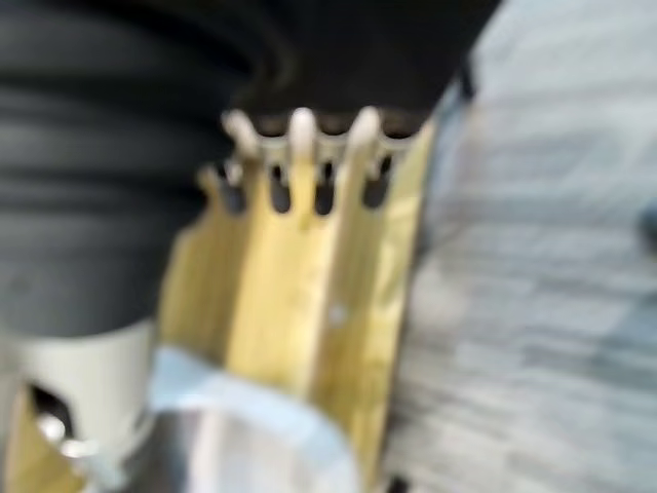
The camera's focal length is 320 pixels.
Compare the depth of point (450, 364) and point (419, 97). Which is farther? point (450, 364)
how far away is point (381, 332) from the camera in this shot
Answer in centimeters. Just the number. 40.4
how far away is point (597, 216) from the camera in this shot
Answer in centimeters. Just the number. 38.1
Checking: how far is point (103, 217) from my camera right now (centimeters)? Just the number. 6.2
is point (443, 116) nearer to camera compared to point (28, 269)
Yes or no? no
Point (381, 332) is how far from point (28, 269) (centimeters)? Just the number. 37.7
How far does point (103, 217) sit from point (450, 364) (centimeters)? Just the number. 48.7
